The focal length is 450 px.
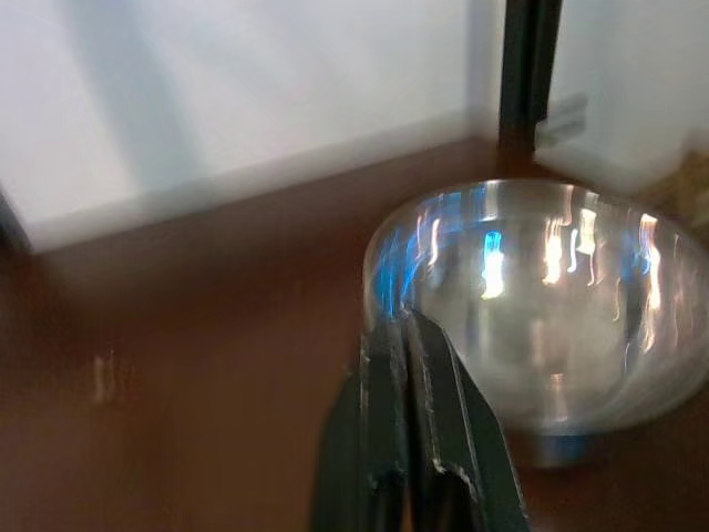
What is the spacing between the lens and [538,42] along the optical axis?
73.4 centimetres

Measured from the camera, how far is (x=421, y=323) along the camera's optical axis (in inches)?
3.59

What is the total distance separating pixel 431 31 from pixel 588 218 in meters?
0.74

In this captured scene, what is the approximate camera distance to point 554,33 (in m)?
0.73

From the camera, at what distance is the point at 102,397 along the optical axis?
0.28 metres

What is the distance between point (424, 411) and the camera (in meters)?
0.07

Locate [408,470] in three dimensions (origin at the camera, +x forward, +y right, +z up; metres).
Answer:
(0.067, 0.007, -0.031)

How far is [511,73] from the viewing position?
793mm

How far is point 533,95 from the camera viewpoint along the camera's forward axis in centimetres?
78.7

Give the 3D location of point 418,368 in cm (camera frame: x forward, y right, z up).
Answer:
(8.2, 1.1, -1.9)

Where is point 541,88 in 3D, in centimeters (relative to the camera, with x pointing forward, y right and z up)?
(78.0, 31.6, 30.1)

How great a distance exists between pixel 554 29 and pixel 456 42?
215mm

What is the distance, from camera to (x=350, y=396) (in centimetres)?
7.8

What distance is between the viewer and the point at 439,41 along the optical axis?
2.884ft
